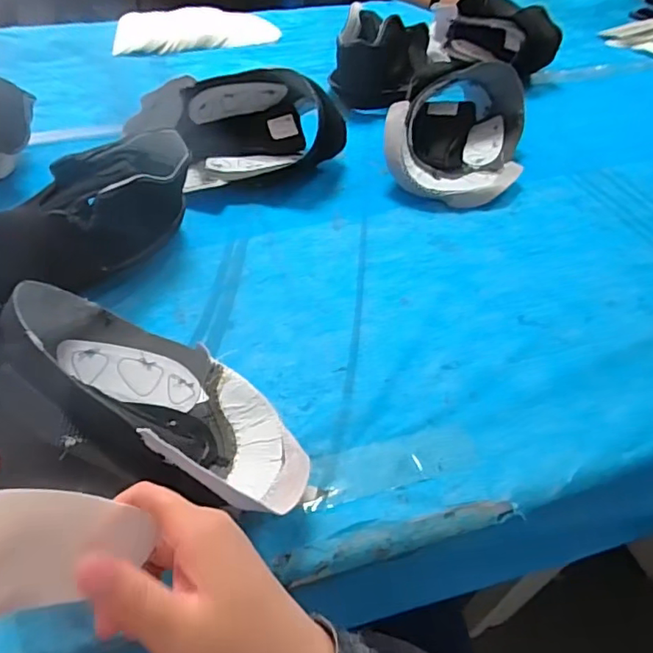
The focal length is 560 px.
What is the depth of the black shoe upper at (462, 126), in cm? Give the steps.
Edges: (454, 62), (454, 208)
Real size ~ 21.4 cm
Size in pixels = 208 - 62 = 146 px
Depth = focal length * real size / size in pixels = 560 * 21.4 / 146 = 82.1 cm
